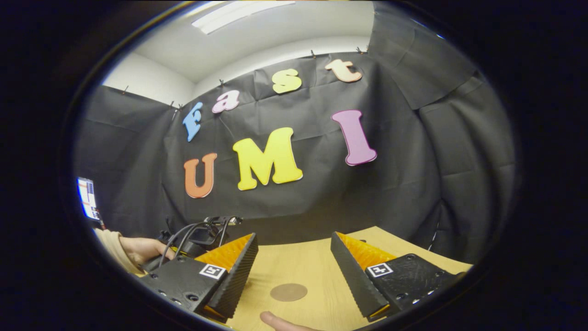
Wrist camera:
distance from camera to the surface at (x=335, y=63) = 826 mm
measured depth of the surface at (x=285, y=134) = 780 mm
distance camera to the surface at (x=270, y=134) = 804 mm
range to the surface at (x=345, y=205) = 637 mm
